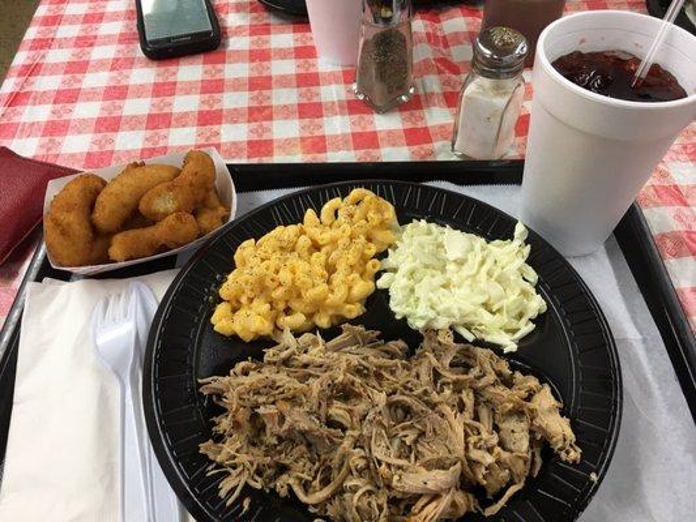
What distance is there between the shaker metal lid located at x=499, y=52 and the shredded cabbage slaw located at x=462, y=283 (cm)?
About 15.2 centimetres
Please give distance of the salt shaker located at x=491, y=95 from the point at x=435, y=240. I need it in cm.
About 11.5 centimetres
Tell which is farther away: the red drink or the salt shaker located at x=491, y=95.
The salt shaker
